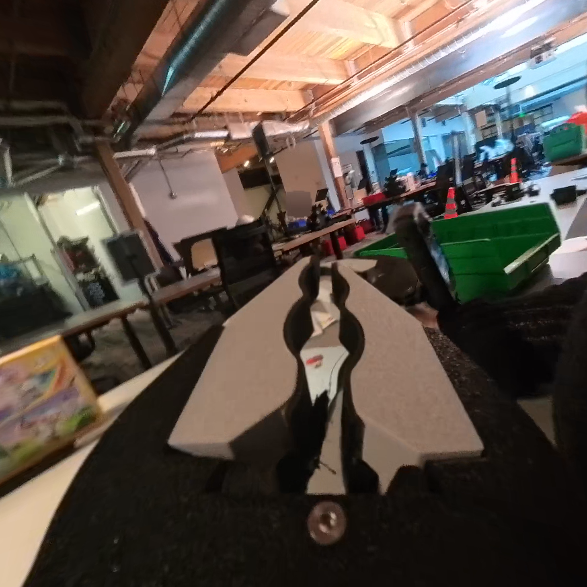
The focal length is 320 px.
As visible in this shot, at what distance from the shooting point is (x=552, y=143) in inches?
123.21

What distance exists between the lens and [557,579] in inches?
1.59

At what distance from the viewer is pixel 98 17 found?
3.300 meters

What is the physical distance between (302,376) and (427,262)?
0.271m

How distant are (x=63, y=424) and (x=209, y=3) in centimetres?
345.6

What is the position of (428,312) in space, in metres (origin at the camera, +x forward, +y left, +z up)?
(0.350, -0.153, -0.021)

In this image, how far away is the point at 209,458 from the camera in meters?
0.064

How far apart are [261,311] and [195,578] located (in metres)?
0.066

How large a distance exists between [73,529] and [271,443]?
0.112 ft

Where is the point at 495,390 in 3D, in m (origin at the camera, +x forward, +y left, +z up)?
(0.072, -0.048, -0.023)

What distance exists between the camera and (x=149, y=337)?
4.436 m

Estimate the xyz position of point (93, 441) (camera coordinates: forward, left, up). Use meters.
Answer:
(0.465, 0.267, -0.201)

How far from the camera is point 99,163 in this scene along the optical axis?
4.794 meters

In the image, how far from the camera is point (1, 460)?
1.437 feet

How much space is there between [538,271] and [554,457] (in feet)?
1.915

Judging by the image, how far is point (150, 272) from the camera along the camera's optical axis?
2152 millimetres

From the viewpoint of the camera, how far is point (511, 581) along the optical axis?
0.041 meters

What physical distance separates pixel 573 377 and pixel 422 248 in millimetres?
170

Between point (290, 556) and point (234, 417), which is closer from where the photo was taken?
point (290, 556)
